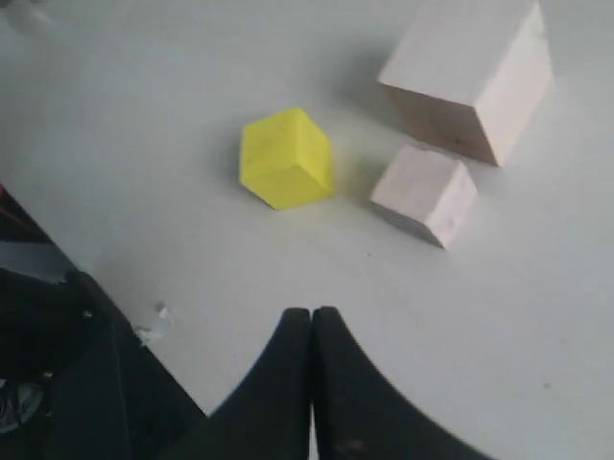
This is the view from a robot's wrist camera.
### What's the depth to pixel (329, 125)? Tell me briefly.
46 cm from the camera.

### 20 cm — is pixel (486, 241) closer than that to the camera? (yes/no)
No

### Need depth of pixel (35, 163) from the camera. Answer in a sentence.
I'd estimate 75 cm.

